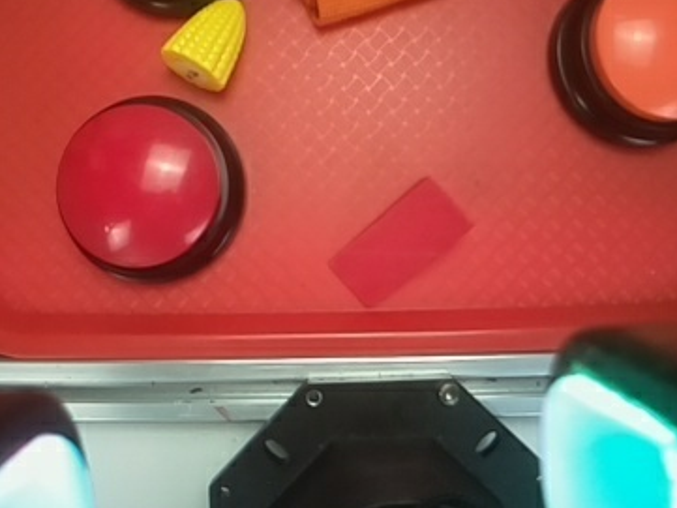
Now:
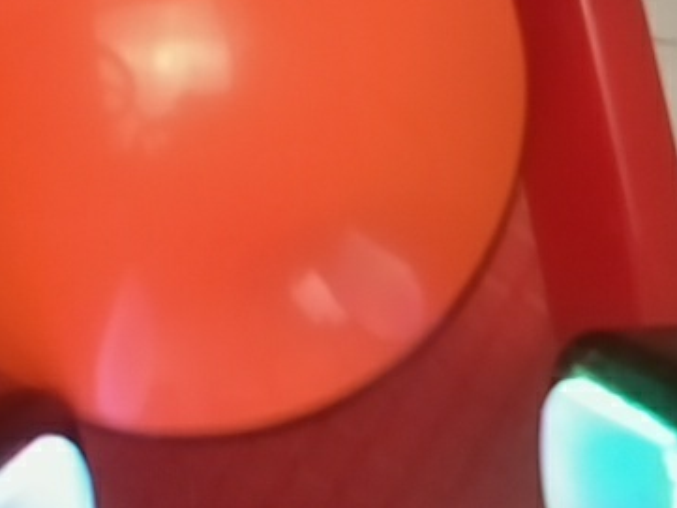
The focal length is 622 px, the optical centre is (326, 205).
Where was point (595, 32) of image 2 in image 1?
out of view
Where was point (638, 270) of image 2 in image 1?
out of view
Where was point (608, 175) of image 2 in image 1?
out of view
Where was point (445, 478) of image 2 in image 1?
out of view
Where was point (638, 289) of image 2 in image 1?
out of view
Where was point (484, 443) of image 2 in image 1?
out of view
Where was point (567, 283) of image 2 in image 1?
out of view
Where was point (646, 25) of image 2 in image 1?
out of view
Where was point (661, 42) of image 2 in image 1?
out of view
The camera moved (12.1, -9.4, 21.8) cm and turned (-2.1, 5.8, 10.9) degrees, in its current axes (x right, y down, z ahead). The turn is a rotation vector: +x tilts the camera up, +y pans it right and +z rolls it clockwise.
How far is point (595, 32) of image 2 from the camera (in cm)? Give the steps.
Same point in image 1: out of view, so can't triangulate
Depth by eye ≈ 8.2 cm
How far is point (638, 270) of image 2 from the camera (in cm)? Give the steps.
Same point in image 1: out of view, so can't triangulate
Depth by eye ≈ 8.3 cm
